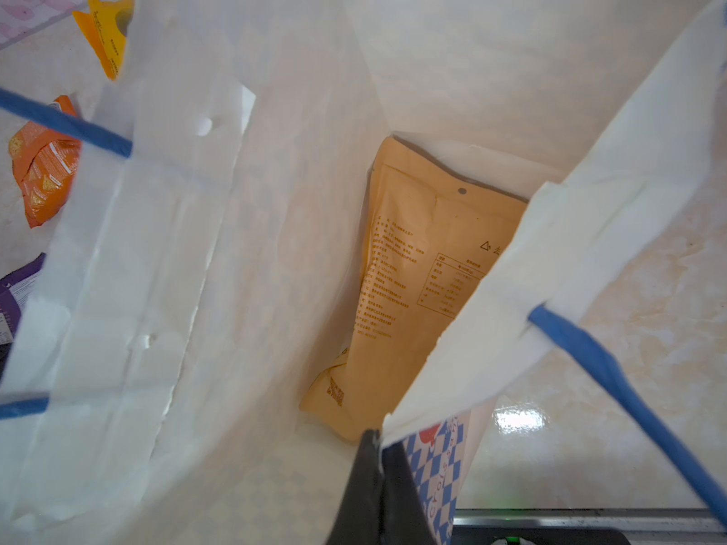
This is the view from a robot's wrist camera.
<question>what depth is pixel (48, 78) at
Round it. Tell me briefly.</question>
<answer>The range from the camera to pixel (48, 78) is 21in.</answer>
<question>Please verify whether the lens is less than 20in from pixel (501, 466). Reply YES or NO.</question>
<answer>YES.</answer>
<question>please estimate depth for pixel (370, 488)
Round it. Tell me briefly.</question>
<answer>The photo places pixel (370, 488) at a depth of 3in.</answer>
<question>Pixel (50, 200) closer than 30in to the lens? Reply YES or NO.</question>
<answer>YES.</answer>
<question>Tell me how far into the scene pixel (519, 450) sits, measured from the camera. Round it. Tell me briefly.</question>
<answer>The depth of pixel (519, 450) is 12in.</answer>
